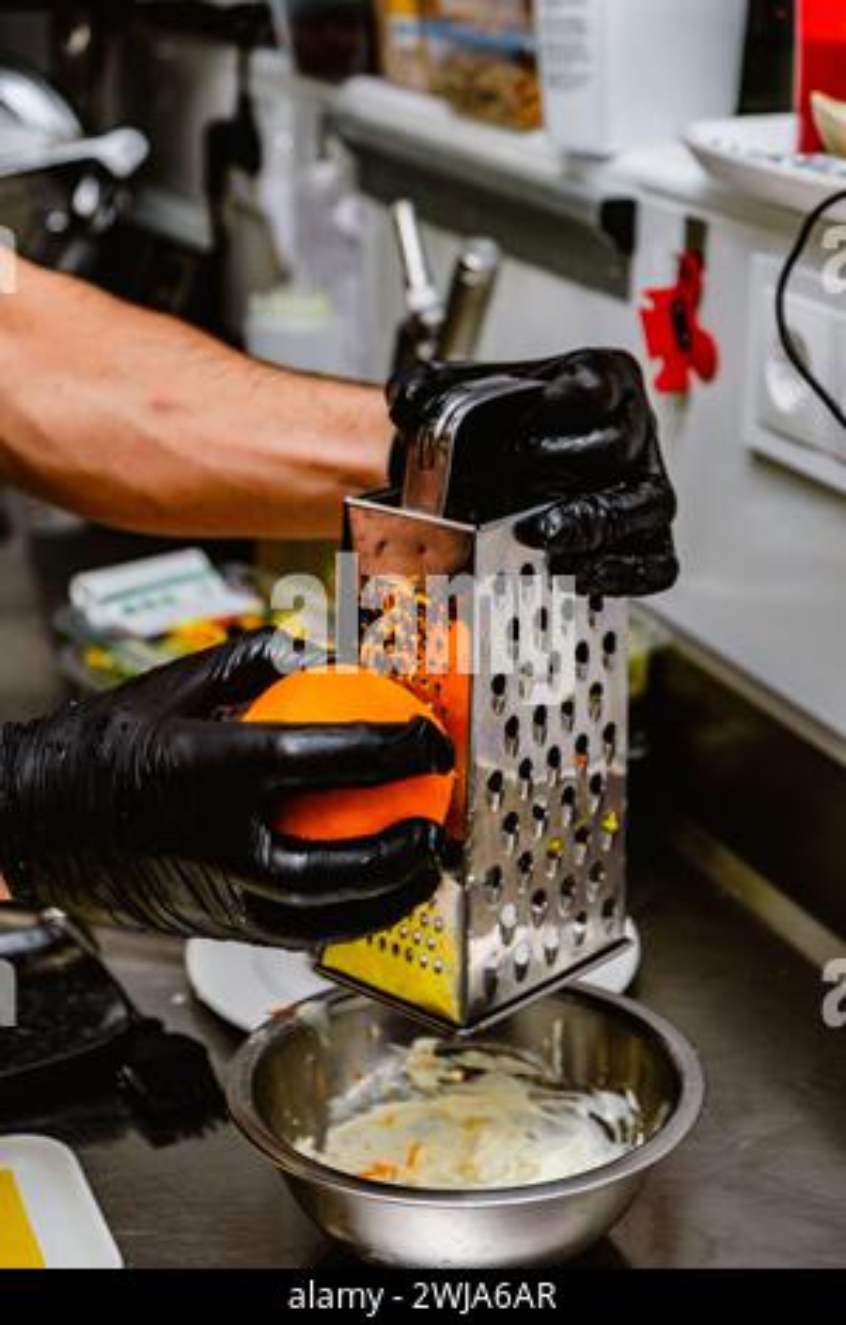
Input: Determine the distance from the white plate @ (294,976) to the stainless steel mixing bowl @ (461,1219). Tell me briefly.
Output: My estimate is 27.7cm.
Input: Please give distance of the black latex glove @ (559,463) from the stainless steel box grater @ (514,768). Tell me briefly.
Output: About 13.9cm.
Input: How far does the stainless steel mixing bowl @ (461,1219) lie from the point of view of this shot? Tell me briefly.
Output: Depth: 108.8cm.
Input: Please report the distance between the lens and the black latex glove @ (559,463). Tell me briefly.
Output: Looks like 116.6cm.
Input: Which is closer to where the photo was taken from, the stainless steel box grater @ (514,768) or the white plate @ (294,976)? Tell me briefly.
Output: The stainless steel box grater is in front.
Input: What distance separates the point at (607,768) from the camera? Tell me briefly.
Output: About 114.4cm from the camera.
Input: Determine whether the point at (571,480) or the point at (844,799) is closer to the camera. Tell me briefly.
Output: That would be the point at (571,480).
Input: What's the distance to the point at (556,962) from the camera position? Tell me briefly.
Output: 112.8cm, roughly.
